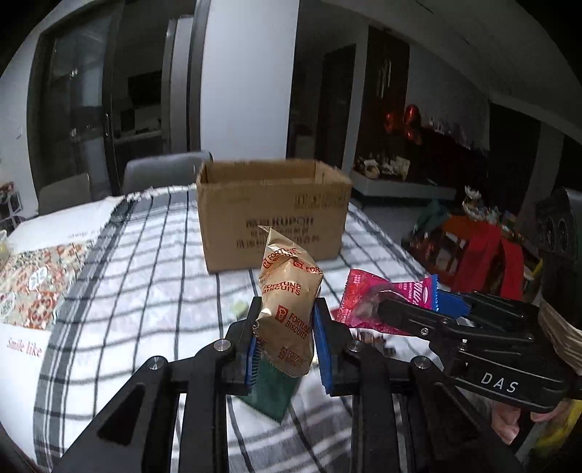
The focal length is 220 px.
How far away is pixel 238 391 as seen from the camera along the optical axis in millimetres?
66

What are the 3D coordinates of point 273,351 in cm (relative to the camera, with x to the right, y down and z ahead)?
(-0.7, 4.8, 9.6)

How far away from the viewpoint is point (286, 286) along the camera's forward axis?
10.7 centimetres

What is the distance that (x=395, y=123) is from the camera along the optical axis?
2159 millimetres

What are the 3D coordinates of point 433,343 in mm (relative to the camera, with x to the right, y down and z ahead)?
(80, 53, 95)

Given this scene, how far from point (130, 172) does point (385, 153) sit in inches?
106.62

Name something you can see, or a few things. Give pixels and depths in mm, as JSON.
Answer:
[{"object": "open cardboard box", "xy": [273, 211], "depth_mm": 316}]

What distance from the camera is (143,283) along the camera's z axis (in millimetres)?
317

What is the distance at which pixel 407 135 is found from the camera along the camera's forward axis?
6.966 feet

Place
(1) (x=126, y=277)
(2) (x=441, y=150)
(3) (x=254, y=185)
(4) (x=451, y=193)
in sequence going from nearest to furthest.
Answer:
(3) (x=254, y=185)
(1) (x=126, y=277)
(2) (x=441, y=150)
(4) (x=451, y=193)

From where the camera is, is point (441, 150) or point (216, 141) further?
point (441, 150)

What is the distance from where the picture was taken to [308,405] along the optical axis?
0.637 ft

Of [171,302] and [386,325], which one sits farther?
[171,302]

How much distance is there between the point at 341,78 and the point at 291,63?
1.795m

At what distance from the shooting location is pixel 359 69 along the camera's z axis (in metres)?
1.938

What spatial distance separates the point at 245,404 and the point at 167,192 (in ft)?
2.224

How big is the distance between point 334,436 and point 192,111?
5.202ft

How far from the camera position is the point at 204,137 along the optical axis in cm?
126.3
